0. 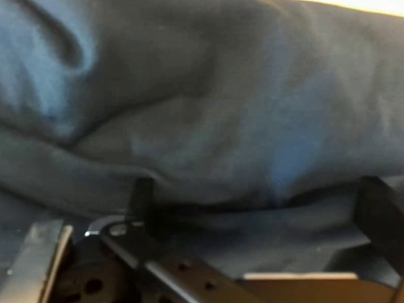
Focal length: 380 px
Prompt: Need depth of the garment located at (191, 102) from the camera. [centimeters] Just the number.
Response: 15.8

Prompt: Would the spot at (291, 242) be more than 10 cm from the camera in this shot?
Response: Yes.

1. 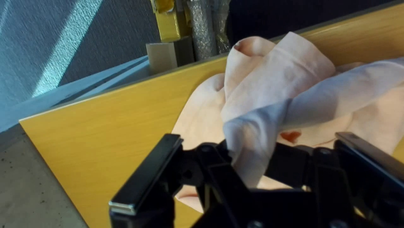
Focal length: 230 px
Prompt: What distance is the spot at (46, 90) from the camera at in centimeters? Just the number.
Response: 137.0

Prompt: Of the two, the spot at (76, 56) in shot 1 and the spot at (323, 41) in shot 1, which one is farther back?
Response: spot at (76, 56) in shot 1

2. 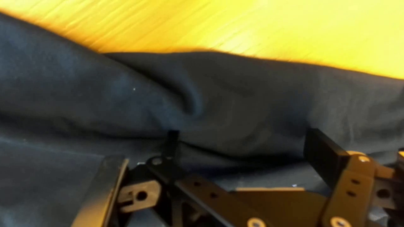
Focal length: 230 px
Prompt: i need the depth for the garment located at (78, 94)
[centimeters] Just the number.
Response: 13.9

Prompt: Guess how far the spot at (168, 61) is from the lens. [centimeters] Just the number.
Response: 14.3

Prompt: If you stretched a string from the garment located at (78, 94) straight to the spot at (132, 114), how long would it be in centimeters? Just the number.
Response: 3.3

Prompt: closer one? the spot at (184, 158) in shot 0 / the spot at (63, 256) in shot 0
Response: spot at (63, 256) in shot 0

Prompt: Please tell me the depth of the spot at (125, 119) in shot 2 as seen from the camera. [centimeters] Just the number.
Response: 14.8

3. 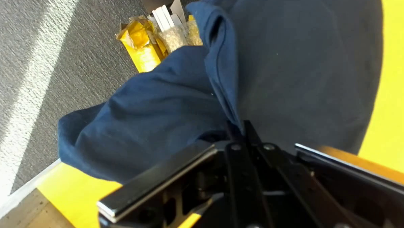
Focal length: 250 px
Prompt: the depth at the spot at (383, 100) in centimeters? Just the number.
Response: 31.1

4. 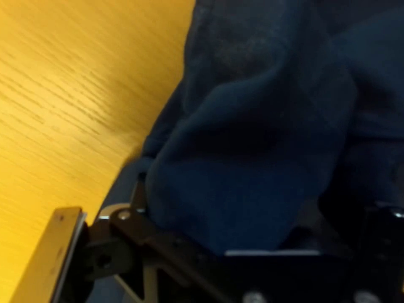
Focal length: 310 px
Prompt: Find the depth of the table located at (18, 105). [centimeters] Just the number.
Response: 14.6

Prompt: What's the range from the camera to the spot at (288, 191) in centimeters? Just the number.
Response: 13.2

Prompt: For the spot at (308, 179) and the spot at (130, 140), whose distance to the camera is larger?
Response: spot at (130, 140)

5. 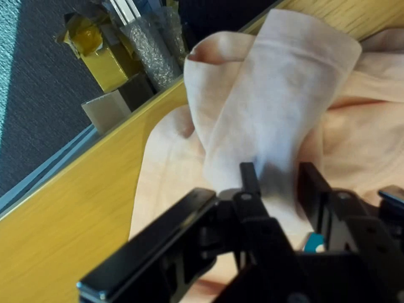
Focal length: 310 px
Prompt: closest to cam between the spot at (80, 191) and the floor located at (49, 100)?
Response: spot at (80, 191)

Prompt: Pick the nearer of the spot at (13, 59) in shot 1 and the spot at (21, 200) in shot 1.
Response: spot at (21, 200) in shot 1

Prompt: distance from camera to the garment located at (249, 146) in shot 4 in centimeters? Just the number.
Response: 12.6

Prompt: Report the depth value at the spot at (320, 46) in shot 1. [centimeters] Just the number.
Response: 24.1

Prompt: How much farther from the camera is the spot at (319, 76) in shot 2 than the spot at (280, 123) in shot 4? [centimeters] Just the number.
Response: 3.5

